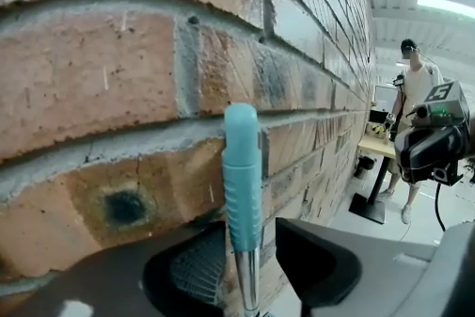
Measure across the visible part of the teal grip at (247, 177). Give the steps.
Actual span ≈ 2.3 cm
Edge pixels: (223, 177), (261, 177)
Span in pixels = 261 − 223 = 38 px
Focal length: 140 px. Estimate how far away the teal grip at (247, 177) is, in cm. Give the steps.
Distance from the camera = focal length × actual span / span in pixels = 140 × 2.3 / 38 = 8.5 cm
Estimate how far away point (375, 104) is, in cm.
248.0
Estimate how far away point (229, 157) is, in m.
0.08
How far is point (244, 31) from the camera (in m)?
0.07
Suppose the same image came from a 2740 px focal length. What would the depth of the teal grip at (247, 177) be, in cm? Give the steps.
Distance from the camera = focal length × actual span / span in pixels = 2740 × 2.3 / 38 = 165.8 cm
